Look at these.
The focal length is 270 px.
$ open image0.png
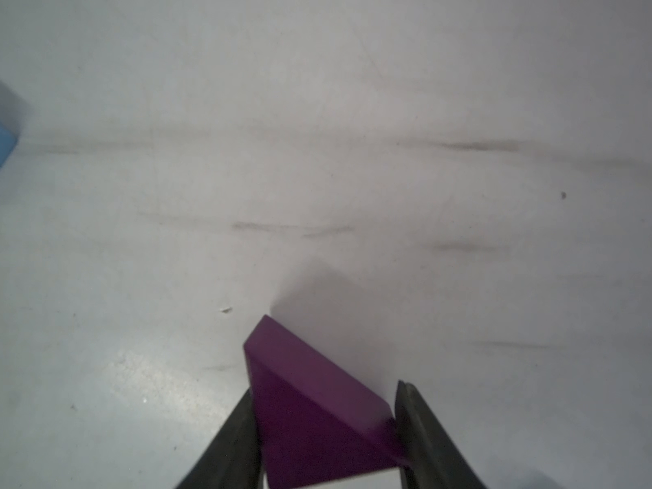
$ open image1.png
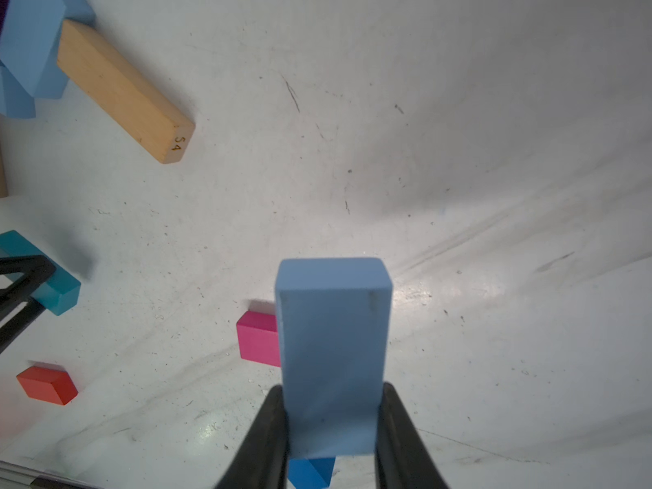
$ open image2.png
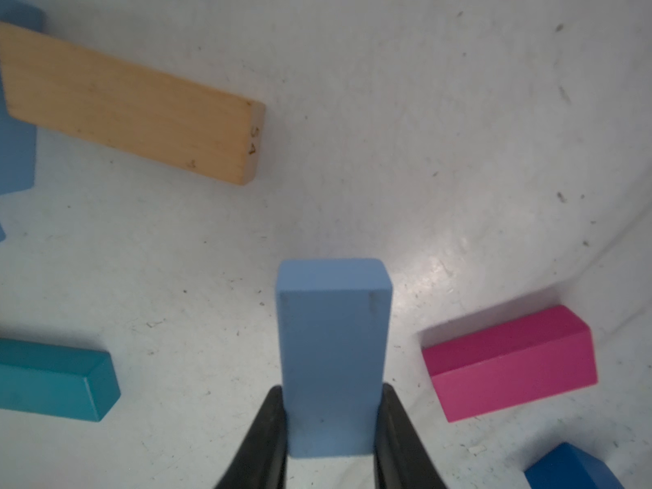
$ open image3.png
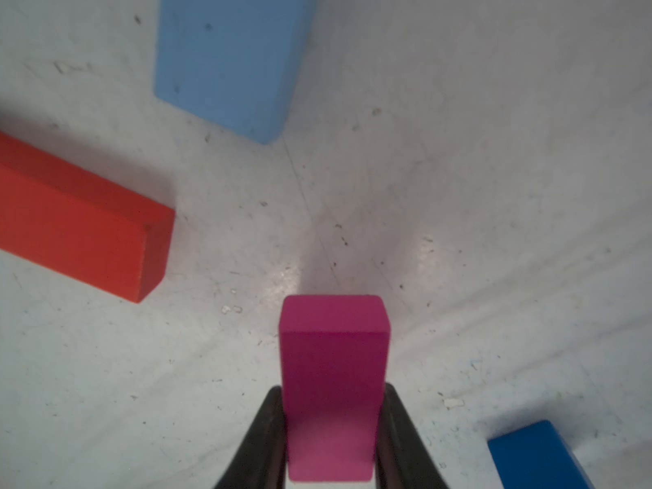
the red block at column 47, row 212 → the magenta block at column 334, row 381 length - 12.8 centimeters
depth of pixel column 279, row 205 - 13.4 centimeters
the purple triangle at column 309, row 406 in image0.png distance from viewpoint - 7.6 centimeters
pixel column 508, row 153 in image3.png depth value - 11.8 centimeters
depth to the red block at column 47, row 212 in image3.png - 11.3 centimeters
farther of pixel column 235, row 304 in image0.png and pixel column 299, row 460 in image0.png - pixel column 235, row 304 in image0.png
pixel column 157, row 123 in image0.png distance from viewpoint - 10.5 centimeters
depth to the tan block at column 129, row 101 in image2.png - 8.2 centimeters
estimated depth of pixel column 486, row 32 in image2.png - 8.0 centimeters
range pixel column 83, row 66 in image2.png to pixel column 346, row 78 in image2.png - 7.5 centimeters
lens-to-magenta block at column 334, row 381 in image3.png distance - 7.2 centimeters
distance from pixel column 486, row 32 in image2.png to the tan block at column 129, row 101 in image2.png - 10.7 centimeters
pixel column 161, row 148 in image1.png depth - 15.0 centimeters
